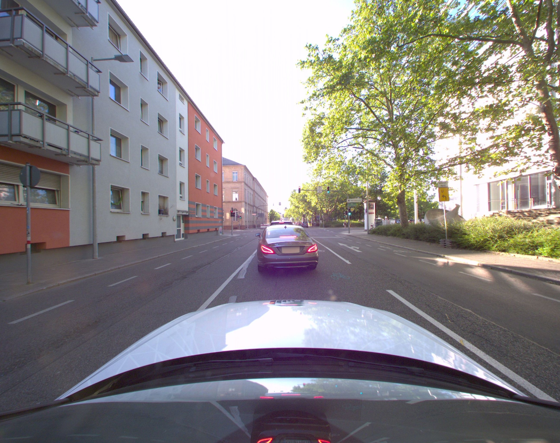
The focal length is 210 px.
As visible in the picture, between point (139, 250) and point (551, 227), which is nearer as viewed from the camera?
point (551, 227)

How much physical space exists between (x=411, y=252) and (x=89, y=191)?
1496cm

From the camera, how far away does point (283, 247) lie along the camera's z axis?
580cm

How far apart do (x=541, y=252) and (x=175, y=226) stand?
1931cm

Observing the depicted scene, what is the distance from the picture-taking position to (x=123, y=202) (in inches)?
447

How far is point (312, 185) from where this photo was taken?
4864 centimetres

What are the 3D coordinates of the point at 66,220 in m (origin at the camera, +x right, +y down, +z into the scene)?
(-8.42, 0.03, 8.12)

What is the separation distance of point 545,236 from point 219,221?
25.8m

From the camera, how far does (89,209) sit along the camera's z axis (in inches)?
357

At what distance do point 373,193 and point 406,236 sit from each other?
33447mm

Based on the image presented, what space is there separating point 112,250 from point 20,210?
4.15m

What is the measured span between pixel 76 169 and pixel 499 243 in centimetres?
1752

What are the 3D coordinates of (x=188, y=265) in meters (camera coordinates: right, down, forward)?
(-3.69, 1.71, 8.08)

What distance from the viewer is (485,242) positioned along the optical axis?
926cm

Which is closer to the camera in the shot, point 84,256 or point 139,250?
point 84,256

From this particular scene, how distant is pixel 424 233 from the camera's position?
13.5 m

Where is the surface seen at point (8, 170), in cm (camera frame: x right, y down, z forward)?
(-881, -158, 671)

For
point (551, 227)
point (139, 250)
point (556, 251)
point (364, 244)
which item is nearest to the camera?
point (556, 251)

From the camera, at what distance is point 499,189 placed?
22.5 meters

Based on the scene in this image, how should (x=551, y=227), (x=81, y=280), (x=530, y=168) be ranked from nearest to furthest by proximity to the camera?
(x=81, y=280) → (x=530, y=168) → (x=551, y=227)

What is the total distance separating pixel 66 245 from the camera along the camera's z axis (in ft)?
26.6

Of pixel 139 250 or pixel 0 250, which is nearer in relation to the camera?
pixel 0 250

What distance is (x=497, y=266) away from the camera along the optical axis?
676 centimetres
